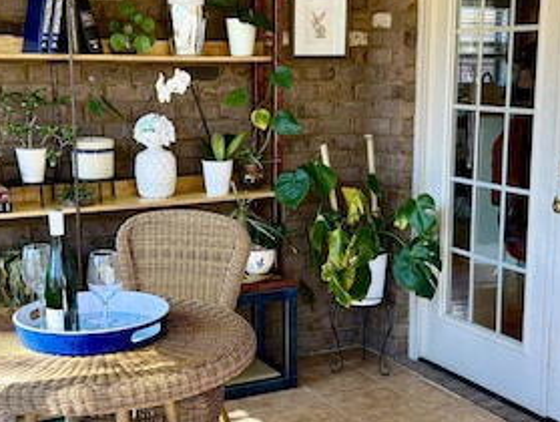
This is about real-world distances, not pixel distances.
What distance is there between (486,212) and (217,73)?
143cm

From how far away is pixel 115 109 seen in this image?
3.97m

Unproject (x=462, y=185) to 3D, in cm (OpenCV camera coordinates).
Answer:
(87, -12, 422)

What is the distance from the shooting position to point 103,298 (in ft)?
8.01

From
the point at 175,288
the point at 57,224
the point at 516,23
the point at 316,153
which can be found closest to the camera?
the point at 57,224

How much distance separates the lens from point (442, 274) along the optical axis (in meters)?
4.39

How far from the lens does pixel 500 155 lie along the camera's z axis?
397 centimetres

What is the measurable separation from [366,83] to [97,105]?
150 cm

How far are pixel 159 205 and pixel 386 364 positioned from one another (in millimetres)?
1445

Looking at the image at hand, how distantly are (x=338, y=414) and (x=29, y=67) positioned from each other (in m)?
2.01

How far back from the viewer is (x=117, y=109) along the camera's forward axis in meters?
4.03

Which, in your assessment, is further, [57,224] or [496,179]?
[496,179]

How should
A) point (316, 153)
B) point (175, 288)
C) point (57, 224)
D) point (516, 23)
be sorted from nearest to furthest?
point (57, 224), point (175, 288), point (516, 23), point (316, 153)

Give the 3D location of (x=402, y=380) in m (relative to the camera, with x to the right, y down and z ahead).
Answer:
(0.59, 0.82, 4.30)

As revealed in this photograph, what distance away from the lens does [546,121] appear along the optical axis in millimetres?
3667

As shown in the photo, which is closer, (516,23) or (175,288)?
(175,288)

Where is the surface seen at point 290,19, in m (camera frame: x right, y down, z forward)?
(0.05, -0.94, 4.36)

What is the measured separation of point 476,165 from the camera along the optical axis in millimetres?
4117

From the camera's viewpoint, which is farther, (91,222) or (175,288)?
(91,222)

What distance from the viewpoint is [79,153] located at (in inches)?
149

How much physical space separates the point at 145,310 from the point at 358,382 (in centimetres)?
203

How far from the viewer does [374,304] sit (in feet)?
14.8

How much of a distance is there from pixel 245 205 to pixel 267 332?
0.73m
